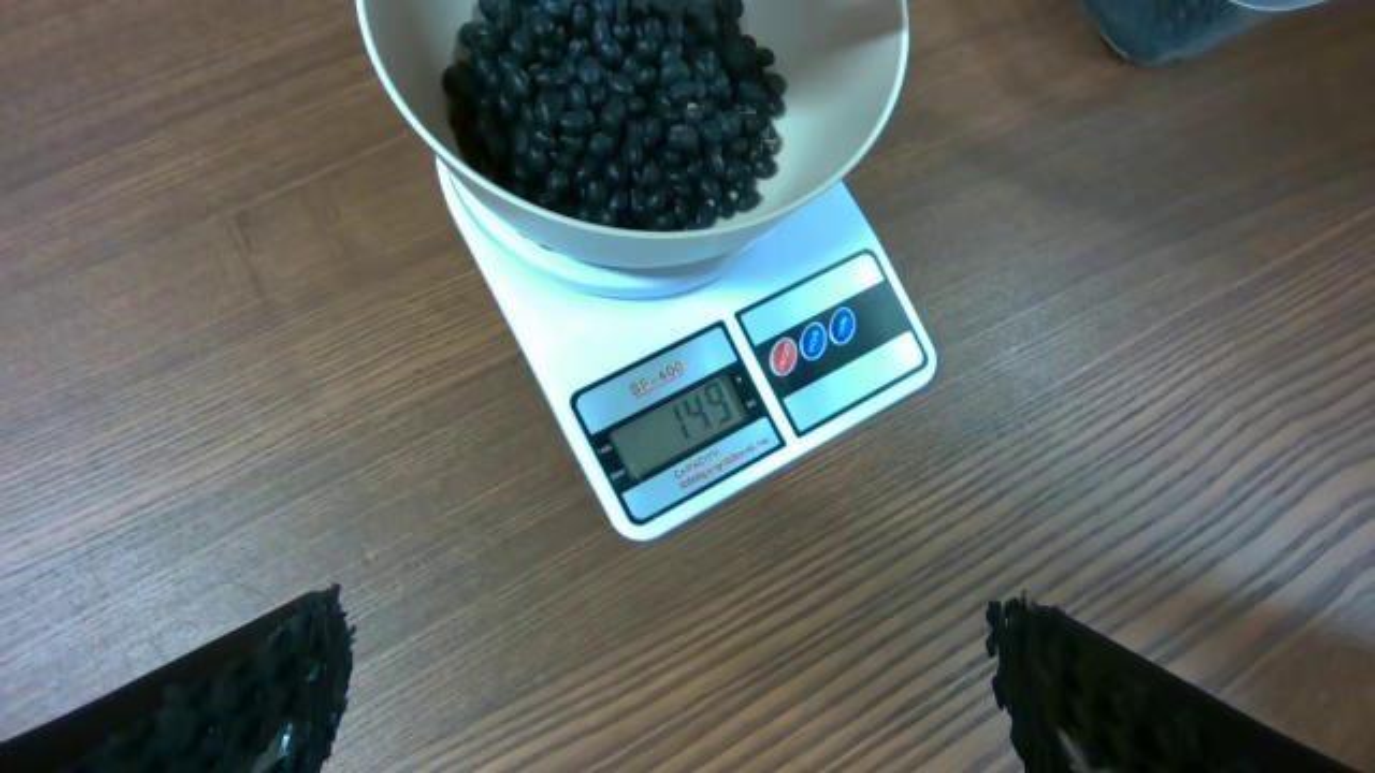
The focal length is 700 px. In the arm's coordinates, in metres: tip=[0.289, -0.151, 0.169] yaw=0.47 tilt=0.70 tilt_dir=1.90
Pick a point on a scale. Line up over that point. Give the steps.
Scale: pixel (714, 363)
Spot straight below the gripper: (630, 584)
Error right in the image ≈ 0.029 m
Error up in the image ≈ 0.084 m
Image right, in the arm's axes = (cos(yaw), sin(yaw)) = (cos(0.47), sin(0.47)) = (0.892, 0.453)
Image up, in the arm's axes = (-sin(yaw), cos(yaw)) = (-0.453, 0.892)
Move = error right · image right + error up · image up = 0.029 · (0.892, 0.453) + 0.084 · (-0.453, 0.892) = (-0.012, 0.088) m
Target = tip + move = (0.289, -0.151) + (-0.012, 0.088) = (0.277, -0.063) m
Distance to move = √((-0.012)² + 0.088²) = 0.089 m
Already lined up (within 0.02 m)? 0.089 ≥ 0.02, so no
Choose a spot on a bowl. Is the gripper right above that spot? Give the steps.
Bowl: pixel (838, 39)
Spot straight below the gripper: (630, 584)
Error right in the image ≈ 0.067 m
Error up in the image ≈ 0.195 m
Image right, in the arm's axes = (cos(yaw), sin(yaw)) = (cos(0.47), sin(0.47)) = (0.892, 0.453)
Image up, in the arm's axes = (-sin(yaw), cos(yaw)) = (-0.453, 0.892)
Move = error right · image right + error up · image up = 0.067 · (0.892, 0.453) + 0.195 · (-0.453, 0.892) = (-0.029, 0.204) m
Target = tip + move = (0.289, -0.151) + (-0.029, 0.204) = (0.260, 0.053) m
Distance to move = √((-0.029)² + 0.204²) = 0.206 m
Lined up (within 0.02 m)? 0.206 ≥ 0.02, so no
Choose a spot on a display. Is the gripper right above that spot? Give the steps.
Display: pixel (703, 411)
Spot straight below the gripper: (630, 584)
Error right in the image ≈ 0.025 m
Error up in the image ≈ 0.066 m
Image right, in the arm's axes = (cos(yaw), sin(yaw)) = (cos(0.47), sin(0.47)) = (0.892, 0.453)
Image up, in the arm's axes = (-sin(yaw), cos(yaw)) = (-0.453, 0.892)
Move = error right · image right + error up · image up = 0.025 · (0.892, 0.453) + 0.066 · (-0.453, 0.892) = (-0.008, 0.070) m
Target = tip + move = (0.289, -0.151) + (-0.008, 0.070) = (0.281, -0.081) m
Distance to move = √((-0.008)² + 0.070²) = 0.070 m
Lined up (within 0.02 m)? 0.070 ≥ 0.02, so no
